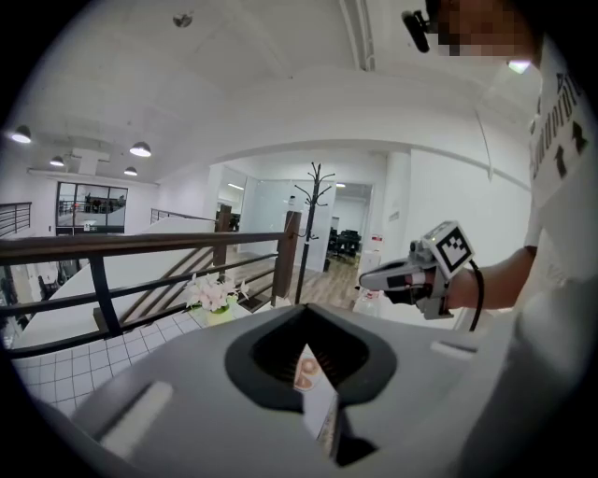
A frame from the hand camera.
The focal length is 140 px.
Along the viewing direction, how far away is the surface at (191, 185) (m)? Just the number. 2.98
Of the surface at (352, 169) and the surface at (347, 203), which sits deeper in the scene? surface at (347, 203)
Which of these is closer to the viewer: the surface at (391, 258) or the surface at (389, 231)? surface at (391, 258)
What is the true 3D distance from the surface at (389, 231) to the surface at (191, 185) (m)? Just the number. 4.49
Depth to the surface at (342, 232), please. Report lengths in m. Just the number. 5.21
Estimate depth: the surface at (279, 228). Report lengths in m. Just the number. 3.82
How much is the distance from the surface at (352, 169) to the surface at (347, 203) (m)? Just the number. 2.15
